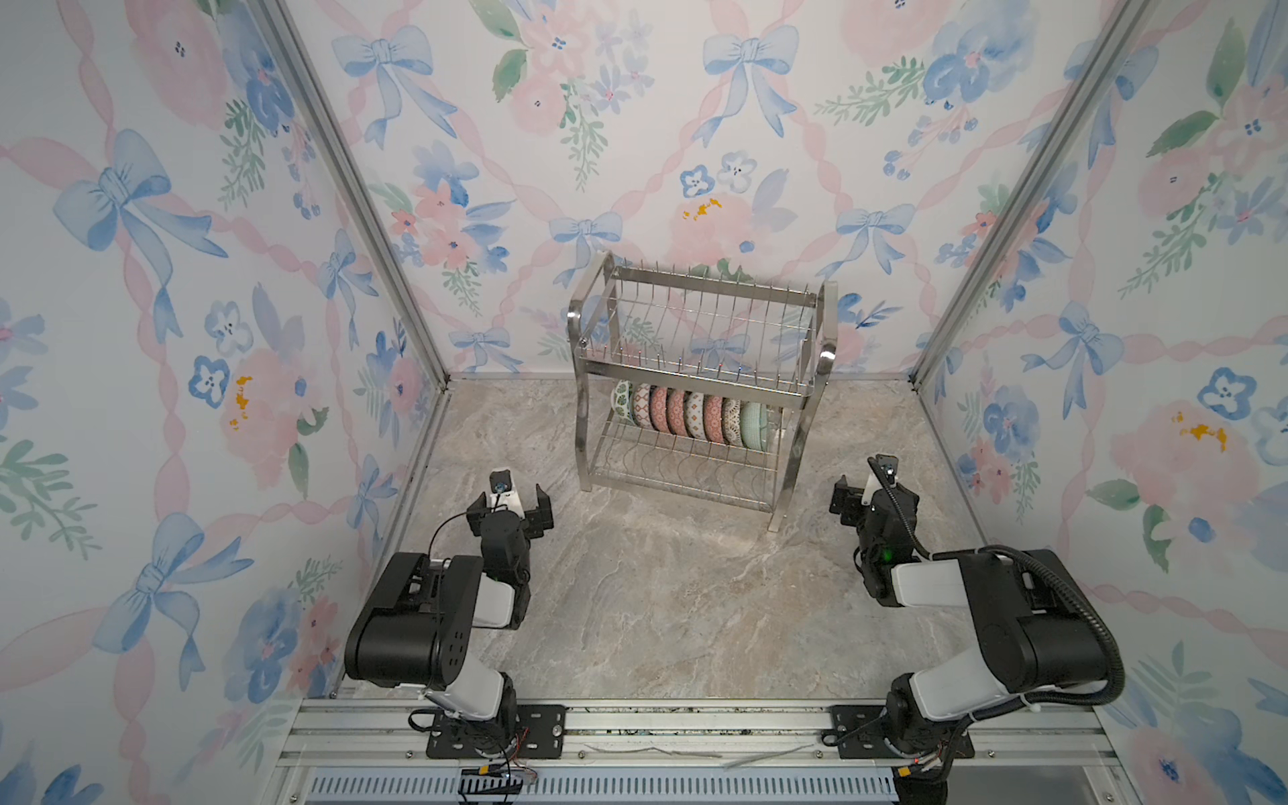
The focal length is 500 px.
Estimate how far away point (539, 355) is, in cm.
122.0
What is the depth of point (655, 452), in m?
1.09
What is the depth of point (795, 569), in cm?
92.4
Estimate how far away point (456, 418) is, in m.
1.15
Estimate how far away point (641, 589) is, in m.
0.90
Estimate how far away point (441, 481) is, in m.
1.04
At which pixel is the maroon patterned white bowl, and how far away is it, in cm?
(732, 406), 100.7 cm
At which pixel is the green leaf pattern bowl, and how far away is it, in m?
(622, 399), 1.025 m
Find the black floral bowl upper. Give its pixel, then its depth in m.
(712, 412), 1.001 m
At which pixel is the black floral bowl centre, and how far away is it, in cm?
(658, 400), 101.9 cm
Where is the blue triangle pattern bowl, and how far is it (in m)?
(642, 411), 1.025 m
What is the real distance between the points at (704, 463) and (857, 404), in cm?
42.2
